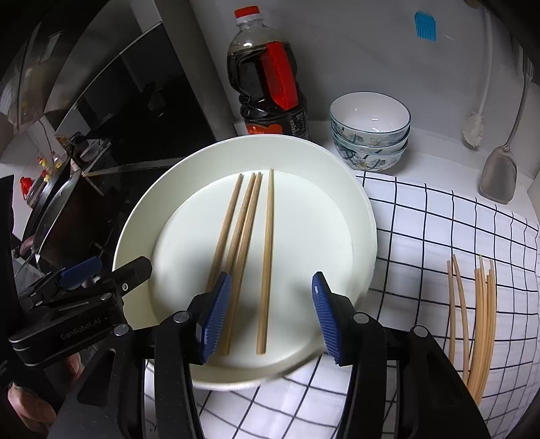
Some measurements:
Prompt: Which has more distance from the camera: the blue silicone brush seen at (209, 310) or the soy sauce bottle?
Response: The soy sauce bottle.

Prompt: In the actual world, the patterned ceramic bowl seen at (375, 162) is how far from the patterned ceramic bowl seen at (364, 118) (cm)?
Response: About 7.1 cm.

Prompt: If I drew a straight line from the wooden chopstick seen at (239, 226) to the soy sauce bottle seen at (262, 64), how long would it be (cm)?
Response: About 21.0 cm.

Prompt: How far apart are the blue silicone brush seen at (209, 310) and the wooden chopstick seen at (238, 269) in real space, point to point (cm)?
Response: About 14.0 cm.

